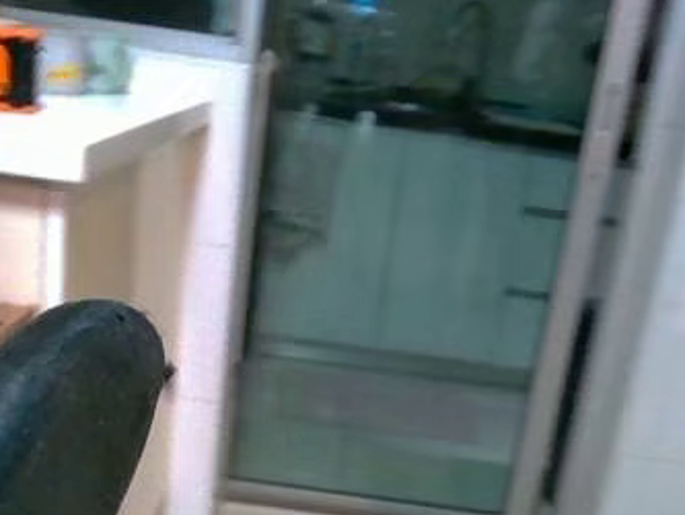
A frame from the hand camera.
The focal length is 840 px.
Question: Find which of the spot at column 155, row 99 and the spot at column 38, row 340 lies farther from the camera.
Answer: the spot at column 155, row 99

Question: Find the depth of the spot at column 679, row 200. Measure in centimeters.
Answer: approx. 117.9 cm

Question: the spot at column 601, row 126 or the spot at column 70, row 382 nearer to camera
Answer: the spot at column 70, row 382

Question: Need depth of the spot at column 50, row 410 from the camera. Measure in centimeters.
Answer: approx. 7.5 cm

